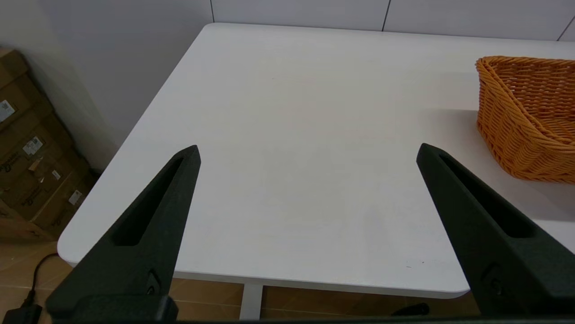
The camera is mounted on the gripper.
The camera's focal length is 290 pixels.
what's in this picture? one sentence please a mostly empty white table with an orange-brown woven basket at its right side, seen between two dark gripper fingers.
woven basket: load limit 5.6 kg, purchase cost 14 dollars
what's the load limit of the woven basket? the woven basket's load limit is 5.6 kg.
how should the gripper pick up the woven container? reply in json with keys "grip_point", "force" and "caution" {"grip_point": "the rim", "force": "gentle but firm", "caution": "avoid crushing or snagging the weave, and lift it level"}
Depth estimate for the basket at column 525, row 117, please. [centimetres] 31.2 centimeters
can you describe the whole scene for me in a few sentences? a white table with rounded corners fills most of the view, with a woven basket partly cut off at the right edge. two dark gripper fingers reach in from the bottom left and right. stacked brown cardboard boxes sit on the floor to the left, and there's a pale wall or panel behind the table.
